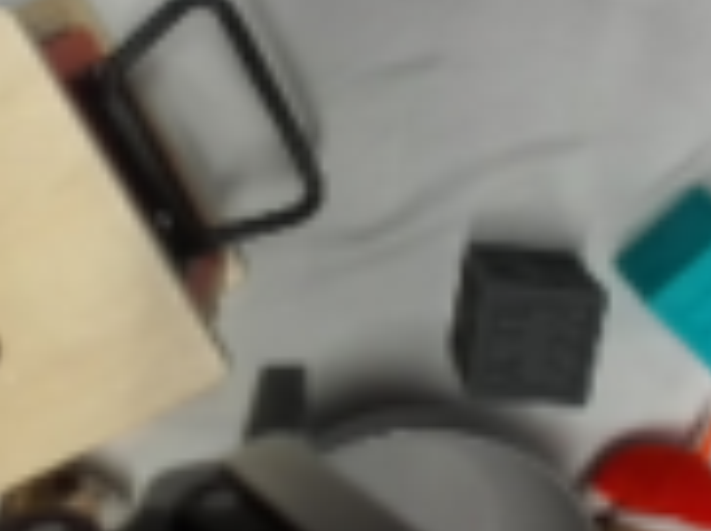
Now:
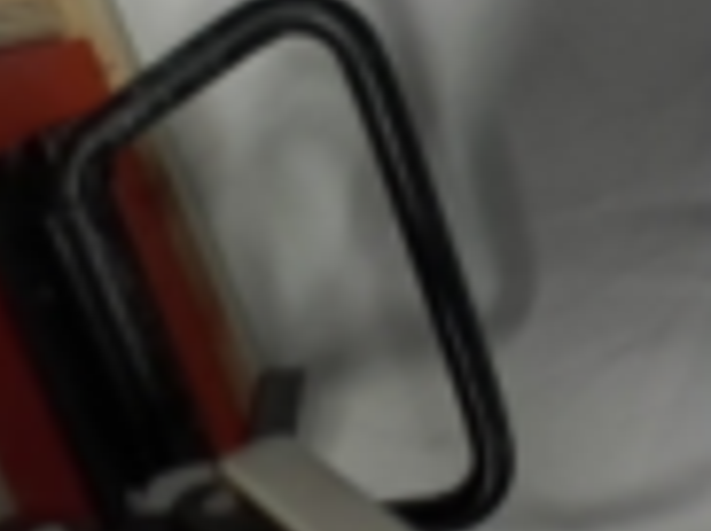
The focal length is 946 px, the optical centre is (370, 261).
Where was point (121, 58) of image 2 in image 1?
[102, 36]
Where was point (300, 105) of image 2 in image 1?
[196, 44]
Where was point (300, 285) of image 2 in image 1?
[210, 136]
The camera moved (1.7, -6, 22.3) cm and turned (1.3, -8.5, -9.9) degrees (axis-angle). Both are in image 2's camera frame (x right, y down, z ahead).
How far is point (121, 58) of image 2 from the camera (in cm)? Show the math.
Same point in image 1: (102, 36)
Lens distortion: small
With the camera's turn undone = (102, 36) rotated by (-1.3, 8.5, 9.9) degrees = (288, 35)
Parallax in x = 288 - 121 = 167 px
Pixels from centre = 288 - 370 = -82 px
Depth = (focal length * move right - pixels from centre * move ahead) / parallax = (946 * 1.7 - (-82) * 22.3) / 167 = (1608.2 - (-1828.6)) / 167 = 3436.8 / 167 = 20.6 cm
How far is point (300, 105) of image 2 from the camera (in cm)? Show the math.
Same point in image 1: (196, 44)
Lens distortion: small
With the camera's turn undone = (196, 44) rotated by (-1.3, 8.5, 9.9) degrees = (375, 55)
Parallax in x = 375 - 300 = 75 px
Pixels from centre = 375 - 370 = 5 px
Depth = (focal length * move right - pixels from centre * move ahead) / parallax = (946 * 1.7 - 5 * 22.3) / 75 = (1608.2 - 111.5) / 75 = 1496.7 / 75 = 20.0 cm
